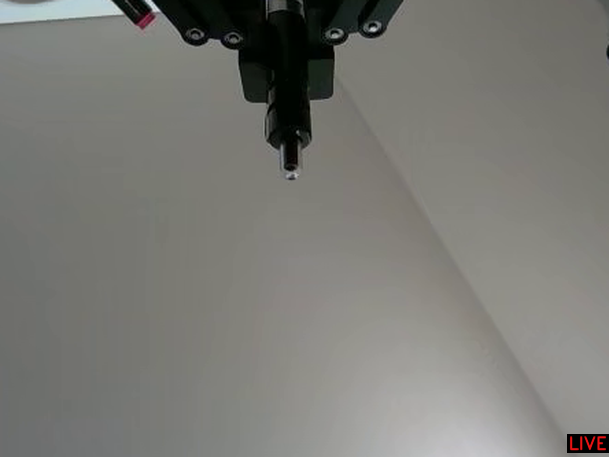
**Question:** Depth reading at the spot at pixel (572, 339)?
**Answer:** 92.4 centimeters.

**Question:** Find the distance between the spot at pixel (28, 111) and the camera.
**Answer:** 49.3 centimeters.

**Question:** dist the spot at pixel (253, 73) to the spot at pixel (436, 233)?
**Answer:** 88.6 centimeters.

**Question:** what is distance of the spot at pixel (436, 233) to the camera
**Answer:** 100.1 centimeters.

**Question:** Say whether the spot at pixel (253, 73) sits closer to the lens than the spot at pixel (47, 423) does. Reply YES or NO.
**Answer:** YES.

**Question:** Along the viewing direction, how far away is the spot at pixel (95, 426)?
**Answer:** 40.7 centimeters.

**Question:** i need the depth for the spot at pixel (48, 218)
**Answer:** 45.9 centimeters.

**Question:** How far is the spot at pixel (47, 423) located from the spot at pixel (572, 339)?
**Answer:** 84.6 centimeters.

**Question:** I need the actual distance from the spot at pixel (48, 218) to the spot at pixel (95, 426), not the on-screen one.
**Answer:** 17.8 centimeters.

